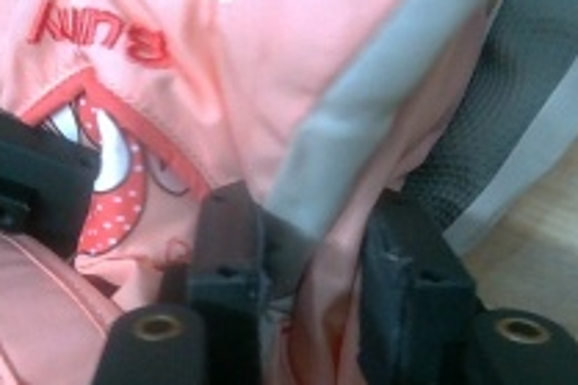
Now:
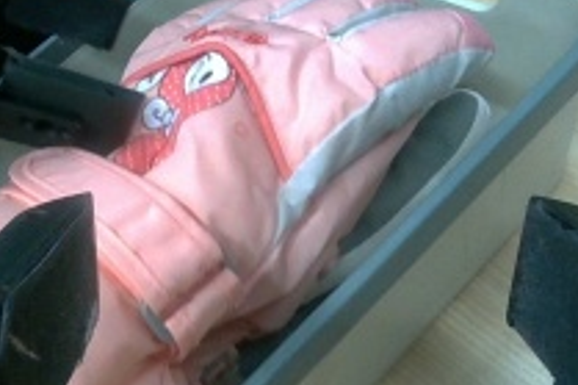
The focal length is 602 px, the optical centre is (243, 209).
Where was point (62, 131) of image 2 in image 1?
moved
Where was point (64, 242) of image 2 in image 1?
on the gripper
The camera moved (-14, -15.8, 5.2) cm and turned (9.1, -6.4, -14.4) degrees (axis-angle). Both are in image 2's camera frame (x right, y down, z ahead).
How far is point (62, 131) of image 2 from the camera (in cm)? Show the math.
In image 1: it moved, so can't triangulate
Depth by eye ~ 17.1 cm
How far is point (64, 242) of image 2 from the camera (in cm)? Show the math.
In image 1: it moves with the camera, so can't triangulate
Depth by eye ~ 8.4 cm
